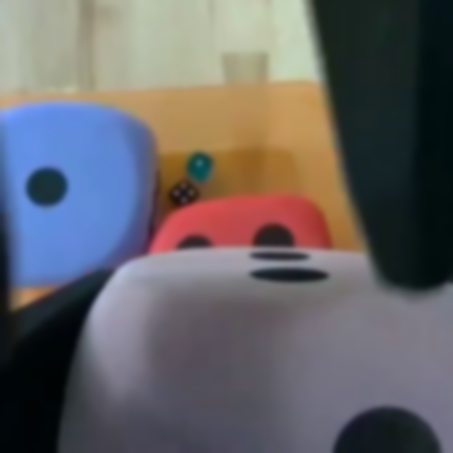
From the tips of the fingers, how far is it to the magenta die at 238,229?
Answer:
About 84 mm.
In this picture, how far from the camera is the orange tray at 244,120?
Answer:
About 292 mm.
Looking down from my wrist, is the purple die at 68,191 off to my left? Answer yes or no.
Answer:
Yes.
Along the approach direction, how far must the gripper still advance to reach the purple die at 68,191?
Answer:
About 84 mm.
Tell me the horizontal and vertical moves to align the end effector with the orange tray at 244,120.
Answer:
Left 4 mm; up 21 mm.
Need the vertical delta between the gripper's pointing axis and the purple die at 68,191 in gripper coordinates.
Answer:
Up 4 mm.
